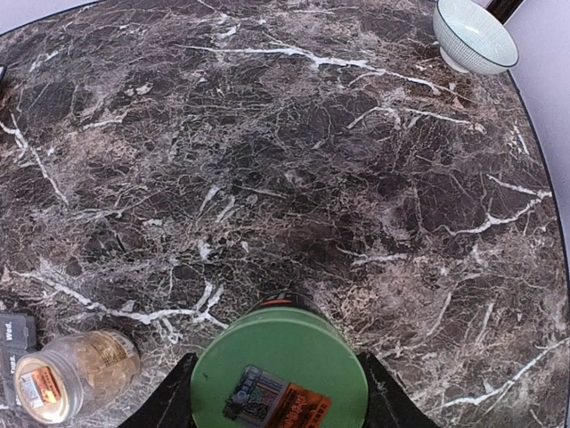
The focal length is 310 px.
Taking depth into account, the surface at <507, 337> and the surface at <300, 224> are 23.2 centimeters apart.
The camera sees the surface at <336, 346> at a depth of 8.5 centimeters.
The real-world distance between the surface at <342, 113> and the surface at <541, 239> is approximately 26.2 centimeters.
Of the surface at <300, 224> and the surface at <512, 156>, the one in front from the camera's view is the surface at <300, 224>.
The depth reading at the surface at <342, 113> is 26.1 centimeters.
